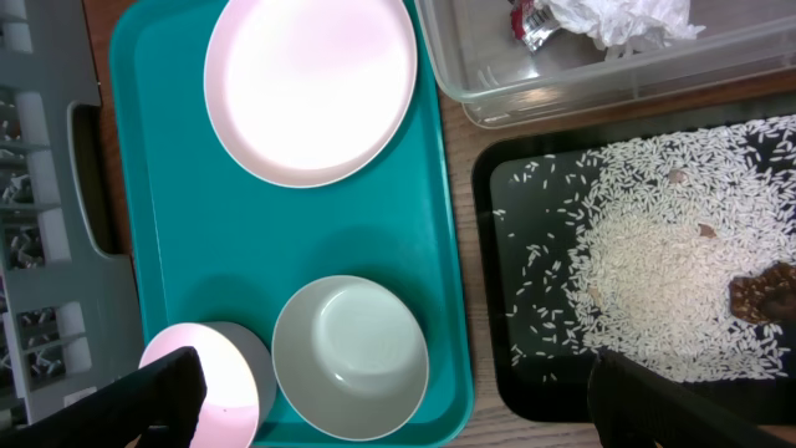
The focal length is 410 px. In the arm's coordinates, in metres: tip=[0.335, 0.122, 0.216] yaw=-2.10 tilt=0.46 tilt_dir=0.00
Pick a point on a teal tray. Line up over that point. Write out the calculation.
Teal tray: at (239, 238)
Spot straight below the gripper: (467, 258)
Gap right in the picture ≈ -0.203 m
Gap up in the picture ≈ 0.011 m
Picture right, in the arm's axes = (cos(yaw), sin(yaw)) = (cos(-2.10), sin(-2.10)) = (-0.505, -0.863)
Picture up, in the arm's axes = (-sin(yaw), cos(yaw)) = (0.863, -0.505)
Move = gap right * picture right + gap up * picture up = -0.203 * (-0.505, -0.863) + 0.011 * (0.863, -0.505) = (0.112, 0.170) m
Target = tip + move = (0.335, 0.122) + (0.112, 0.170) = (0.447, 0.292) m
Distance to move = sqrt(0.112^2 + 0.170^2) = 0.204 m
Lined up already (within 0.02 m)? 0.204 >= 0.02, so no
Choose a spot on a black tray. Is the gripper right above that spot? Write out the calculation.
Black tray: at (549, 400)
Spot straight below the gripper: (467, 258)
Gap right in the picture ≈ 0.061 m
Gap up in the picture ≈ -0.103 m
Picture right, in the arm's axes = (cos(yaw), sin(yaw)) = (cos(-2.10), sin(-2.10)) = (-0.505, -0.863)
Picture up, in the arm's axes = (-sin(yaw), cos(yaw)) = (0.863, -0.505)
Move = gap right * picture right + gap up * picture up = 0.061 * (-0.505, -0.863) + (-0.103) * (0.863, -0.505) = (-0.120, -0.001) m
Target = tip + move = (0.335, 0.122) + (-0.120, -0.001) = (0.215, 0.121) m
Distance to move = sqrt((-0.120)^2 + (-0.001)^2) = 0.120 m
Lined up (within 0.02 m)? 0.120 >= 0.02, so no
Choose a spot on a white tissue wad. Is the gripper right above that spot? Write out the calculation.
White tissue wad: at (631, 25)
Spot straight below the gripper: (467, 258)
Gap right in the picture ≈ 0.096 m
Gap up in the picture ≈ 0.142 m
Picture right, in the arm's axes = (cos(yaw), sin(yaw)) = (cos(-2.10), sin(-2.10)) = (-0.505, -0.863)
Picture up, in the arm's axes = (-sin(yaw), cos(yaw)) = (0.863, -0.505)
Move = gap right * picture right + gap up * picture up = 0.096 * (-0.505, -0.863) + 0.142 * (0.863, -0.505) = (0.074, -0.155) m
Target = tip + move = (0.335, 0.122) + (0.074, -0.155) = (0.409, -0.033) m
Distance to move = sqrt(0.074^2 + (-0.155)^2) = 0.172 m
Lined up (within 0.02 m)? 0.172 >= 0.02, so no
